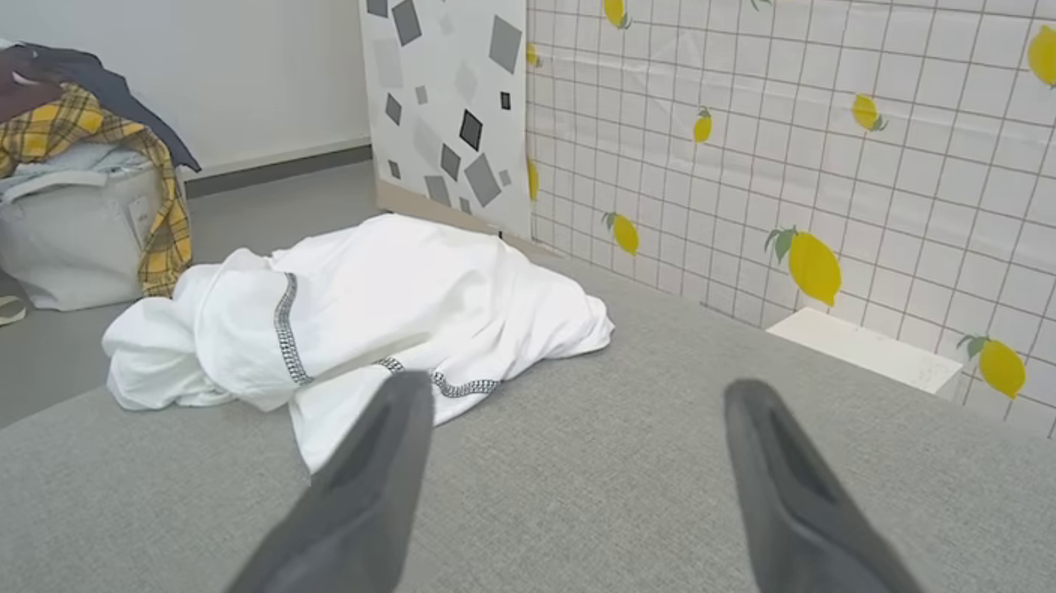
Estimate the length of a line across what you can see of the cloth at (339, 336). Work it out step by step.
Actual span: about 25.3 cm
Opposite edges: (140, 409), (534, 266)
Span in the image = sqrt((534 - 140)^2 + (409 - 266)^2) = 419 px
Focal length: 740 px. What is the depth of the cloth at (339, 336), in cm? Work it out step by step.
Depth = focal length * actual span / span in the image = 740 * 25.3 / 419 = 44.7 cm
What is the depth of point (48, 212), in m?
1.246
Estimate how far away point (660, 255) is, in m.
1.207
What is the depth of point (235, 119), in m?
1.910
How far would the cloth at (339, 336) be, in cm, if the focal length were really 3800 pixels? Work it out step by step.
Depth = focal length * actual span / span in the image = 3800 * 25.3 / 419 = 229.5 cm
